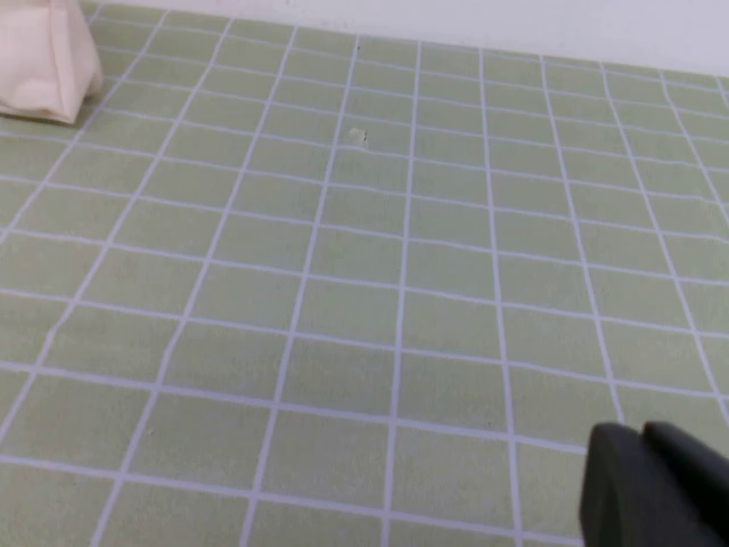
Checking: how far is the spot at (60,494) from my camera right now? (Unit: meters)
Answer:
0.25 meters
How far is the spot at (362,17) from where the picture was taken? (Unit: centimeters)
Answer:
55 centimeters
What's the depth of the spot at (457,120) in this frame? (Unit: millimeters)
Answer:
473 millimeters
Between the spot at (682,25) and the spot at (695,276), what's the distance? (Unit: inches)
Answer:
11 inches
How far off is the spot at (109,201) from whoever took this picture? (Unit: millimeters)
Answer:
366 millimeters
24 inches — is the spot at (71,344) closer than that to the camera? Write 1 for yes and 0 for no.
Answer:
1
